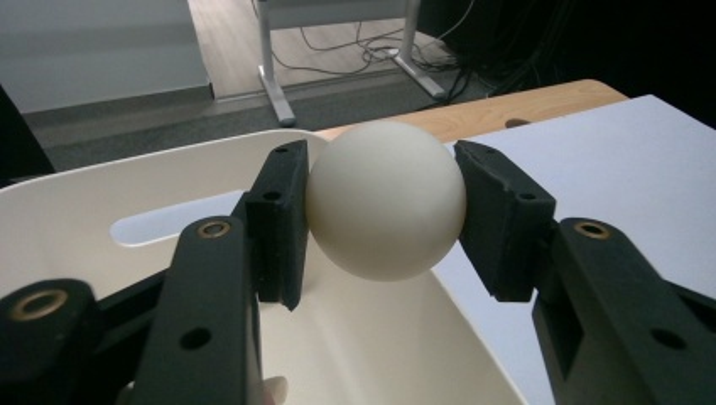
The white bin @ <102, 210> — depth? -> 193 millimetres
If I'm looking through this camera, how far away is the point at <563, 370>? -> 69 millimetres
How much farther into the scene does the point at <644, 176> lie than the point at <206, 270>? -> 383 millimetres
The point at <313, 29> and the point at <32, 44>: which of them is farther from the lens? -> The point at <313, 29>
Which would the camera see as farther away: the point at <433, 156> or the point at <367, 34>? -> The point at <367, 34>
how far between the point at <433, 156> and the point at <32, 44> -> 1836 millimetres
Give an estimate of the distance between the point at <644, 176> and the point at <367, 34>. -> 2237 millimetres
